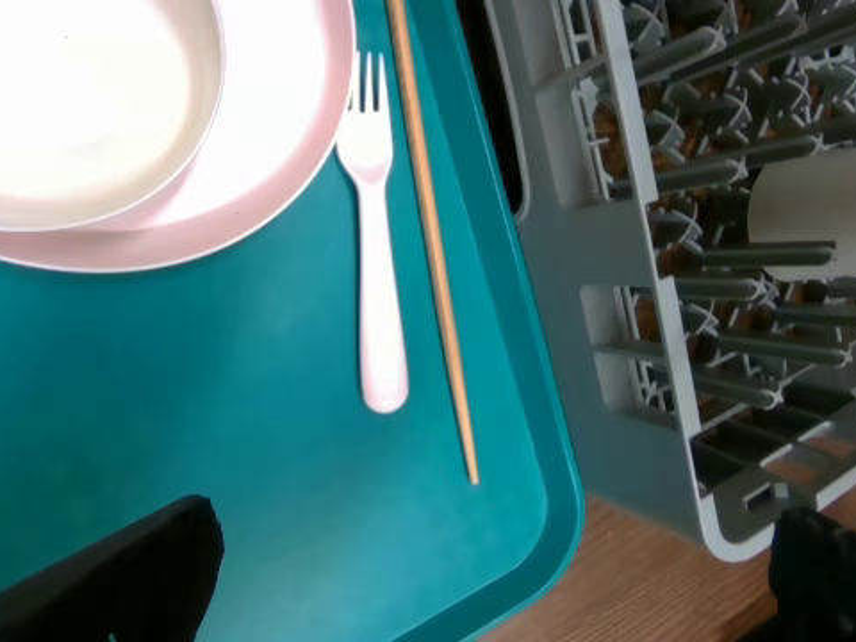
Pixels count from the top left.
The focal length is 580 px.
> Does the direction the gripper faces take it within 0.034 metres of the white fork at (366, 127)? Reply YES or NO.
NO
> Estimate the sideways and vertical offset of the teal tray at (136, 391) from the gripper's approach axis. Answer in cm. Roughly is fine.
15 left, then 6 down
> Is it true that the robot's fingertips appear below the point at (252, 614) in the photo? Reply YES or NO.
NO
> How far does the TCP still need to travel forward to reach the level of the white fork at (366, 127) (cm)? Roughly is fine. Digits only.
20
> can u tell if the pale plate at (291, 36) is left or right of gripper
left
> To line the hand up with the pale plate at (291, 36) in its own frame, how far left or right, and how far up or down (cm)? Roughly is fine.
9 left, then 7 up
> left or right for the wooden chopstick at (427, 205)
left
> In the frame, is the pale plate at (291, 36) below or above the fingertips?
above
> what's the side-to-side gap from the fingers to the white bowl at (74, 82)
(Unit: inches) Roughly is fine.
6 left
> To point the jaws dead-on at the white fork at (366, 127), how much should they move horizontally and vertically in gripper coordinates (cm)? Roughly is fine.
6 left, then 4 up
